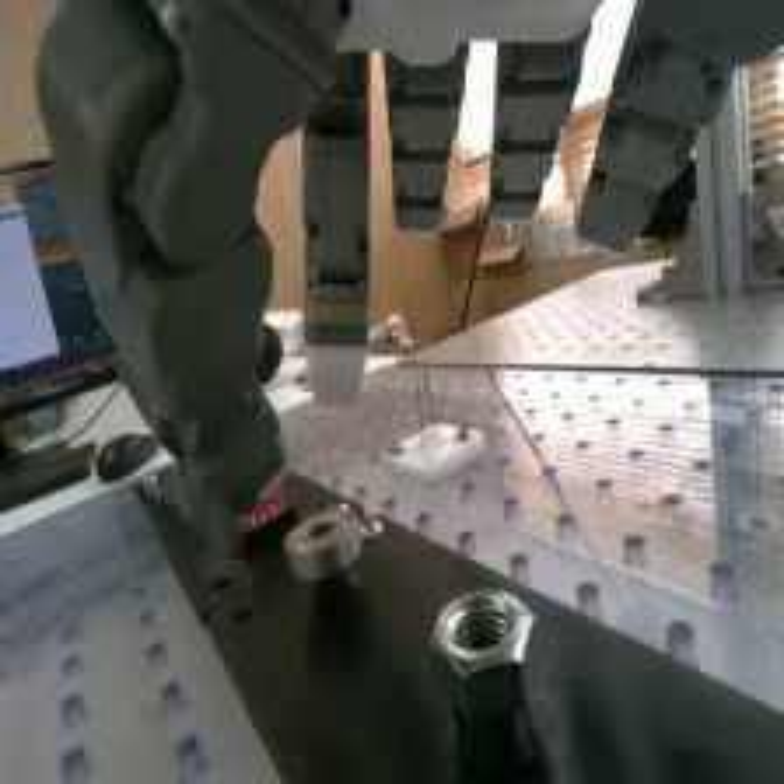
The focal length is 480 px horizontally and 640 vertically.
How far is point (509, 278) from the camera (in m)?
3.067
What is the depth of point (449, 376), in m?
0.390
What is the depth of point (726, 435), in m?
0.188
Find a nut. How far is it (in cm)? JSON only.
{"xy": [477, 670], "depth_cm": 8.4}
